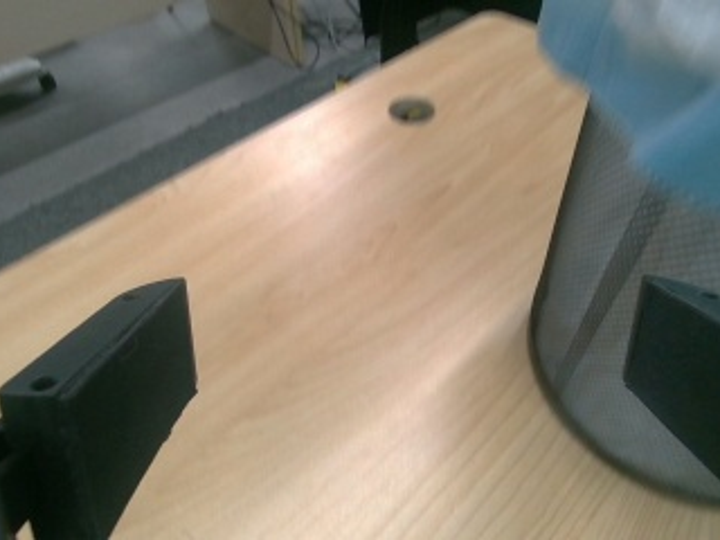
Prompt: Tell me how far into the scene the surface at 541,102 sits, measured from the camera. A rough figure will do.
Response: Roughly 0.51 metres.

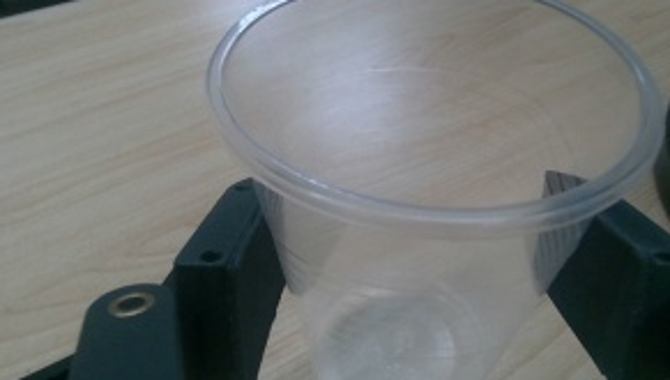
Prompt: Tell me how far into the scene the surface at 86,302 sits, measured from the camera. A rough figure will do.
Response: Roughly 0.17 metres.

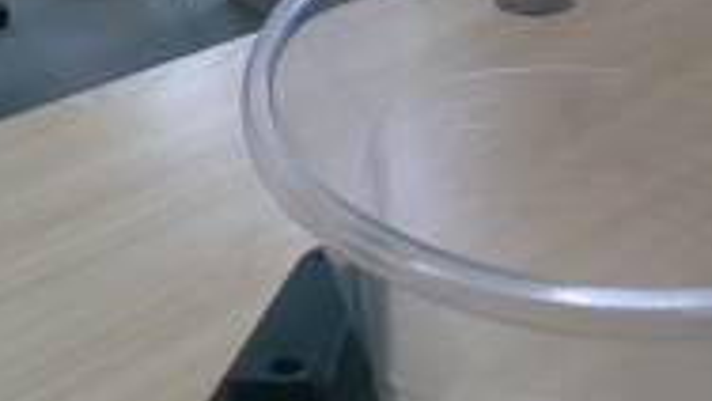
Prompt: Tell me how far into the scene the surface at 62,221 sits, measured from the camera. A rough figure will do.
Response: Roughly 0.35 metres.

